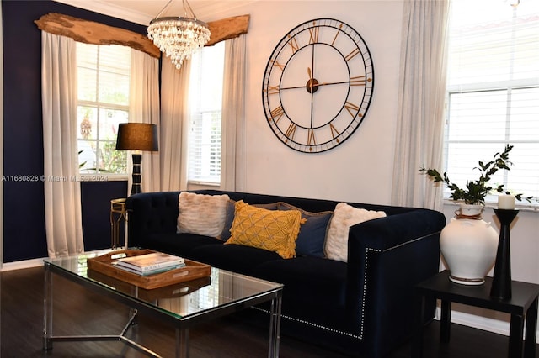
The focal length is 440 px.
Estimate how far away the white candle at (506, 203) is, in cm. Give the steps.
Edges: (497, 202), (515, 202)
True size ≈ 9.6 cm
Apparent size = 515 − 497 = 18 px
Depth = focal length × true size ÷ apparent size = 440 × 9.6 ÷ 18 = 234.7 cm
